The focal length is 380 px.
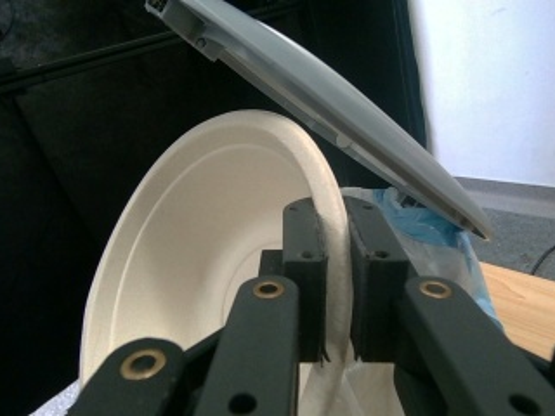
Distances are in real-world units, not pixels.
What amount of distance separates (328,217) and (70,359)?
1.410 meters

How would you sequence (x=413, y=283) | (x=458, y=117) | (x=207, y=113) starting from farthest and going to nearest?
(x=458, y=117) → (x=207, y=113) → (x=413, y=283)

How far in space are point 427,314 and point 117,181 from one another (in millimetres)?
1286

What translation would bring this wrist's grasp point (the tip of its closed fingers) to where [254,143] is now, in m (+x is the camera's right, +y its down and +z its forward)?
(-0.025, -0.036, 0.061)

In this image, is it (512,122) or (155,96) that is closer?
(155,96)

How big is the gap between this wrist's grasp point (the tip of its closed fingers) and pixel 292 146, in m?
0.032

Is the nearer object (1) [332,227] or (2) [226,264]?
(1) [332,227]

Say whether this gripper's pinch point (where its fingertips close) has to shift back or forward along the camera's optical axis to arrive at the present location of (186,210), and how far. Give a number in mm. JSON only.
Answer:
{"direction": "forward", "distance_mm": 90}

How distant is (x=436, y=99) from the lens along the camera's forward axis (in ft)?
5.744

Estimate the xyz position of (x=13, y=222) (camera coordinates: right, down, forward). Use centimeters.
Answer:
(-72.9, 4.1, 107.1)

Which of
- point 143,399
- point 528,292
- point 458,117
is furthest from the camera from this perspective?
point 458,117

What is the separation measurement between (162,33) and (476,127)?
1.373 m

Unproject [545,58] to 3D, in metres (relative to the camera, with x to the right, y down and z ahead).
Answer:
(1.006, -0.564, 1.356)

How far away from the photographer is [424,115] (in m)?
1.831

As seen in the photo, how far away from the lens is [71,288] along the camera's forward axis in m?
1.197

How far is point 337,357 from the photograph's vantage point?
8.3cm

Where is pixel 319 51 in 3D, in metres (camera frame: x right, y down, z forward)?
(0.174, -0.640, 1.525)

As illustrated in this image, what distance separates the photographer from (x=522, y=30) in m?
1.360

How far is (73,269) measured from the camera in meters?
1.190

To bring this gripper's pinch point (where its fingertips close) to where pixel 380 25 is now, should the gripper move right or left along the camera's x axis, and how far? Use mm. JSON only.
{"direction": "right", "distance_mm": 388}

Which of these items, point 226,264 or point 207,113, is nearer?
point 226,264

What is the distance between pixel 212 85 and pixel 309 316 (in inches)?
54.05

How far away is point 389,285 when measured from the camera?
0.248 ft

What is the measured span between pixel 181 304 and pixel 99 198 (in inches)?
44.40

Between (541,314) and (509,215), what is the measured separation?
1368 mm

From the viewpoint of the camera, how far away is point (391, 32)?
144.0 centimetres

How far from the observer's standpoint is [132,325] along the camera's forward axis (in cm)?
18.9
